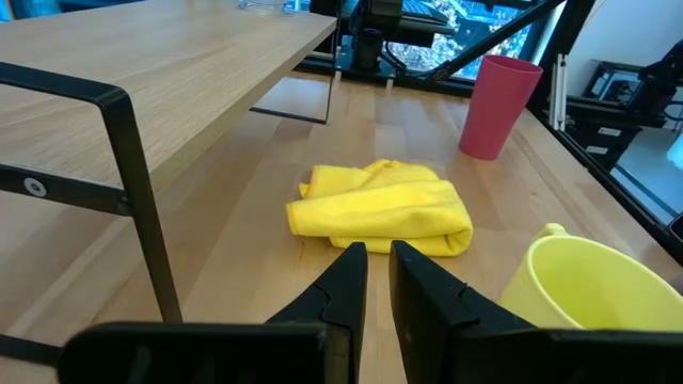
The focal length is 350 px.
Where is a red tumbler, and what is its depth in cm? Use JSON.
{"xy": [508, 76], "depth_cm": 43.1}
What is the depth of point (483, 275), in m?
0.313
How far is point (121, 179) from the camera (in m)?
0.115
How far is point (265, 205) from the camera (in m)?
0.356
